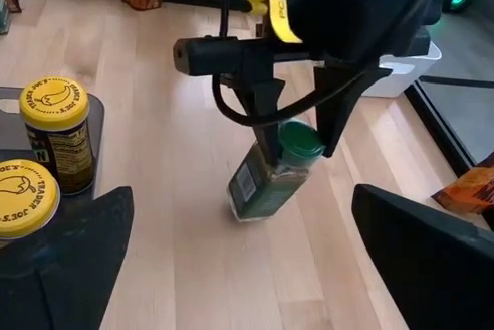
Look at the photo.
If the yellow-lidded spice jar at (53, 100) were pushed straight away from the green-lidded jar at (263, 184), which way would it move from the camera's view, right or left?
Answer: Left
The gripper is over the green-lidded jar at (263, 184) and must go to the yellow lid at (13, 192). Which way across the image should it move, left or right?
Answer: Left
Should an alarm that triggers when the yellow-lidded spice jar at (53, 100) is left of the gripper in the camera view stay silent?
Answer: No
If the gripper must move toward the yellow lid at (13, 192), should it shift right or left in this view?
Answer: Left
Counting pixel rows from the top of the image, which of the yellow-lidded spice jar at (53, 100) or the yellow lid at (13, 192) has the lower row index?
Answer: The yellow-lidded spice jar
